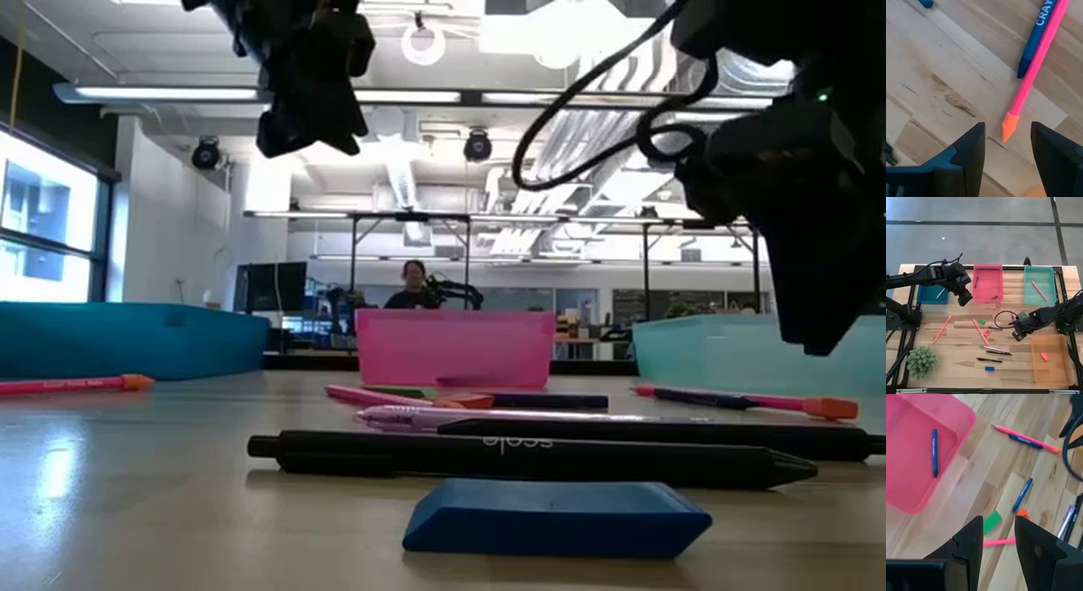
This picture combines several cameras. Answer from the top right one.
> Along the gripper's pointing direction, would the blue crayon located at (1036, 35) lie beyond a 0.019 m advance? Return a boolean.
true
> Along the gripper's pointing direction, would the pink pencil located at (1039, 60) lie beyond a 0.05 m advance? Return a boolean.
false
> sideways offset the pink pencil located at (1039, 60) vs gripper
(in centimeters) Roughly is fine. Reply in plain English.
Compared with the fingertips, the pink pencil located at (1039, 60) sits off to the side by 2 cm to the right.
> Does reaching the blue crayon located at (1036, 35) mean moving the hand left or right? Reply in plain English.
Compared with the jaws, the blue crayon located at (1036, 35) is off to the right.
